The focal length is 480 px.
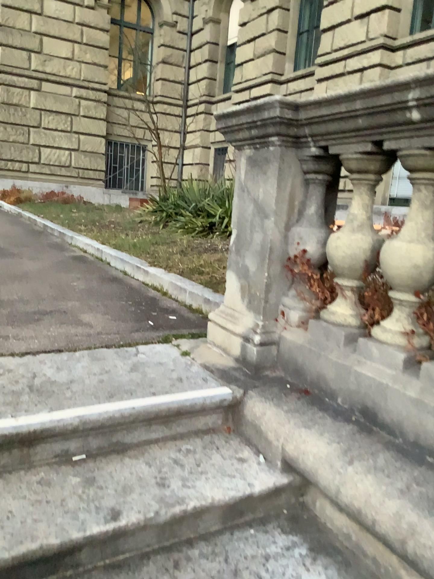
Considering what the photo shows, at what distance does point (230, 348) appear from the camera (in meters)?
2.11

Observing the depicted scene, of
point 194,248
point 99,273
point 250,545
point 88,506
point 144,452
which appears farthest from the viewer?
point 194,248

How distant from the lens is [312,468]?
1.40 m

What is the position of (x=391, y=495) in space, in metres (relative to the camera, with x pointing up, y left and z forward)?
(-0.54, -0.44, 1.21)

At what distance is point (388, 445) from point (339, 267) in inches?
24.4

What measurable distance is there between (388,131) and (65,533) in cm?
145

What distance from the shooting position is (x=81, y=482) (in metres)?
1.40

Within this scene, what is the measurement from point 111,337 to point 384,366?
4.23ft

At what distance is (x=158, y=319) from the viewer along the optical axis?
8.71ft

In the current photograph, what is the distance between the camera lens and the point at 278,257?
197cm

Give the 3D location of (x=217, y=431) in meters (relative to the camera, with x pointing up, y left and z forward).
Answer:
(-0.55, 0.00, 1.77)

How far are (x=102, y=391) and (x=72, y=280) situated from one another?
6.60 ft

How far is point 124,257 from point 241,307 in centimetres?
245

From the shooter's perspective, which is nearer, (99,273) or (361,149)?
(361,149)

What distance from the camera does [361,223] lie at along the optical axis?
5.70 feet

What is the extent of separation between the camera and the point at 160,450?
1.60 meters

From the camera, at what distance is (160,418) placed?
166 cm

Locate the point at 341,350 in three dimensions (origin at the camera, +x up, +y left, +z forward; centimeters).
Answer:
(-24, -44, 169)

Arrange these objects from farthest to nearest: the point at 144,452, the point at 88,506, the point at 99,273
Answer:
the point at 99,273 > the point at 144,452 > the point at 88,506

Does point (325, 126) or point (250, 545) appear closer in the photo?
point (250, 545)

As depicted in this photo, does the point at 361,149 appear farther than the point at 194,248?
No

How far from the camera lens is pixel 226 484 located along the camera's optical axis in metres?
1.48

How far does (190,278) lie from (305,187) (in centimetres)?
166
